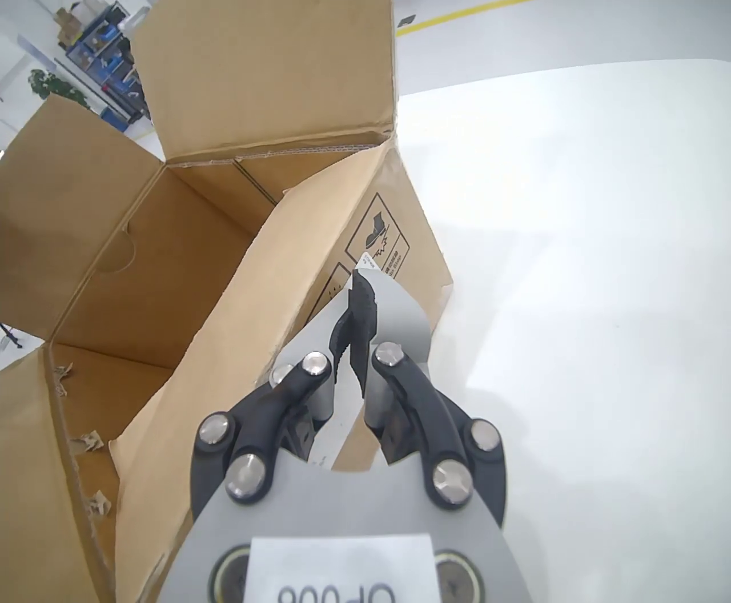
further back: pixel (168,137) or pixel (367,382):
Pixel (168,137).
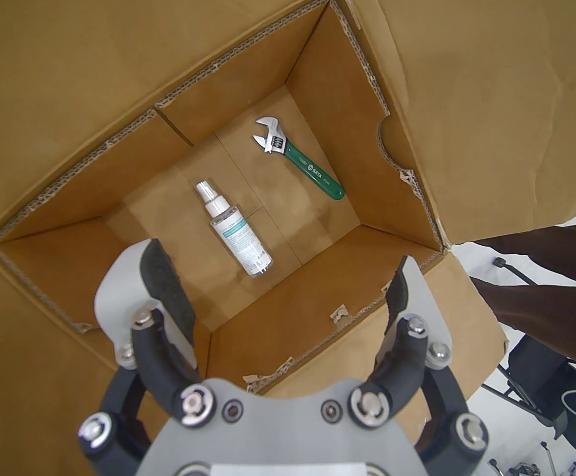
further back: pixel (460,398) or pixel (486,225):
Pixel (486,225).
